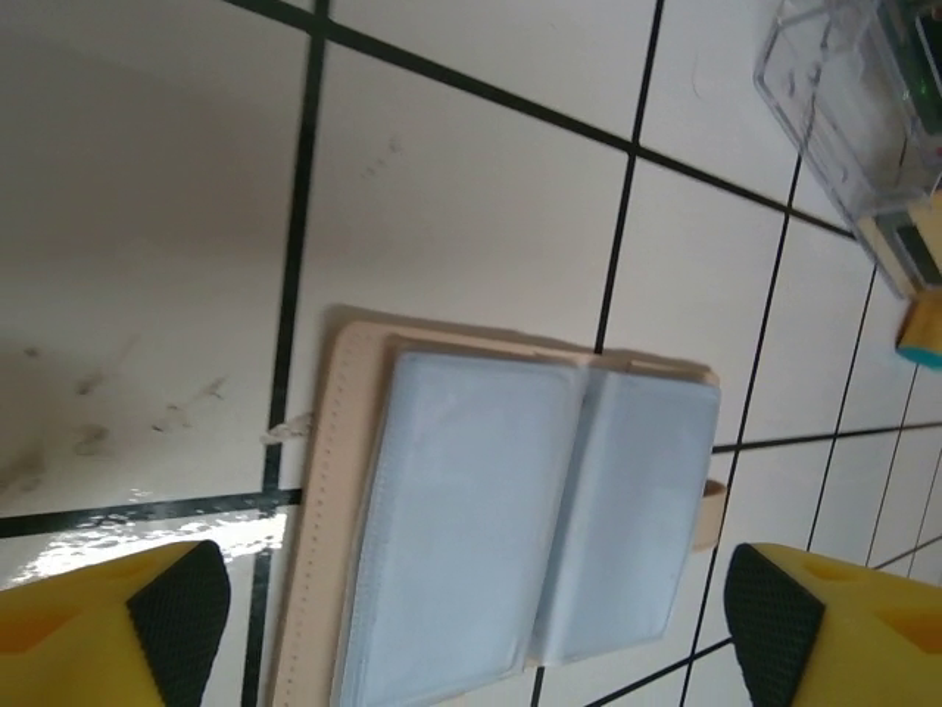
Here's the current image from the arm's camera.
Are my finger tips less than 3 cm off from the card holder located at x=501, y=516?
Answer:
no
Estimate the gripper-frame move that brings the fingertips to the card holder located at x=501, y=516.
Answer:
0.7 cm to the right, then 3.8 cm down, then 5.5 cm forward
